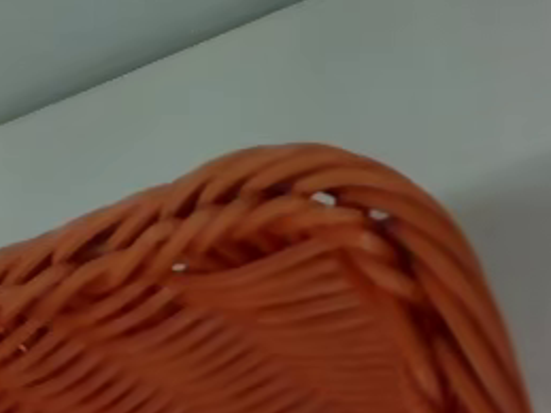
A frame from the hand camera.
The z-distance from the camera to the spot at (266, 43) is 44.4 cm.
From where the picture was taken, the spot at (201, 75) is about 46.2 cm away.
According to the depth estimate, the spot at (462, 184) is 36.7 cm from the camera.
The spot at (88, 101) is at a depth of 50.3 cm.
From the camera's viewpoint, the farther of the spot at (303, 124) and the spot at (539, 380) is the spot at (303, 124).
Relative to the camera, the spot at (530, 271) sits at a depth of 34.3 cm.
